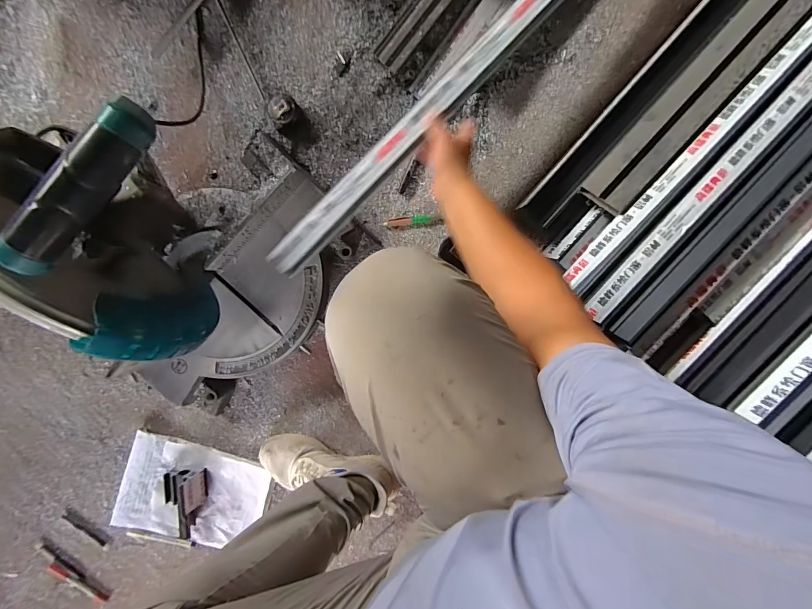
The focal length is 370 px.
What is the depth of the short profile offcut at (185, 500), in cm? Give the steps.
Edge pixels: (185, 469), (187, 540)
True size: about 14.4 cm
Size in pixels = sqrt((187 - 185)^2 + (540 - 469)^2) = 71 px
Depth = focal length * true size / size in pixels = 370 * 14.4 / 71 = 75.0 cm
